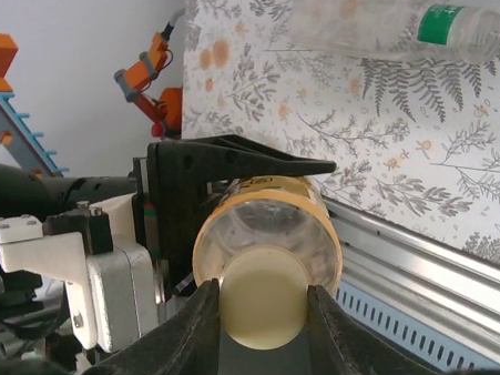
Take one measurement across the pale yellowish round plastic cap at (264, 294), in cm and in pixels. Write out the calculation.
Actual span ≈ 3.6 cm
Edge pixels: (264, 245), (264, 348)
Span in pixels = 348 - 245 = 103 px
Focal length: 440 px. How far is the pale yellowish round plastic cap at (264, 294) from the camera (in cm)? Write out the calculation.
Distance from the camera = focal length * actual span / span in pixels = 440 * 3.6 / 103 = 15.4 cm
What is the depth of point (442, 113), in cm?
41.0
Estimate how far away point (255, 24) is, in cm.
57.5
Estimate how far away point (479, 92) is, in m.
0.382
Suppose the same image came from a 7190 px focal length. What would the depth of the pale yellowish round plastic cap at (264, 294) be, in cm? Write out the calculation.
Distance from the camera = focal length * actual span / span in pixels = 7190 * 3.6 / 103 = 251.3 cm
